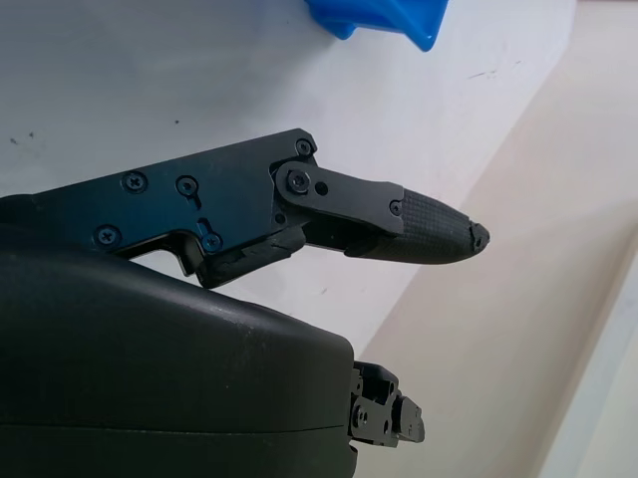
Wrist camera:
Question: How far does the spot at pixel (12, 182) lie from the point of view of this shot (centimeters)? Tell me briefly.
Answer: Along the camera's viewing axis, the spot at pixel (12, 182) is 16.0 cm out.

Question: How far does the spot at pixel (302, 208) lie from the point of view of this shot (centimeters)? Tell me briefly.
Answer: Along the camera's viewing axis, the spot at pixel (302, 208) is 8.8 cm out.

Question: How far does the spot at pixel (509, 166) lie from the point of view of this shot (centimeters)? Tell me briefly.
Answer: Along the camera's viewing axis, the spot at pixel (509, 166) is 71.4 cm out.

Question: How far does the spot at pixel (138, 102) lie from the point of view of this shot (centimeters)? Tell me briefly.
Answer: Along the camera's viewing axis, the spot at pixel (138, 102) is 18.5 cm out.

Question: How far does the spot at pixel (72, 143) lie from the point of view of this shot (centimeters)? Tell me briefly.
Answer: Along the camera's viewing axis, the spot at pixel (72, 143) is 17.1 cm out.

